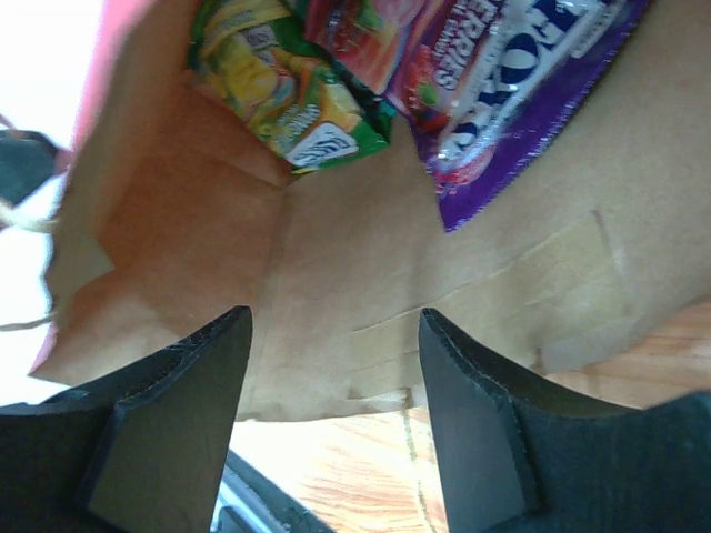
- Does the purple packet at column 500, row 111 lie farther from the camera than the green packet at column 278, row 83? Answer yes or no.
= No
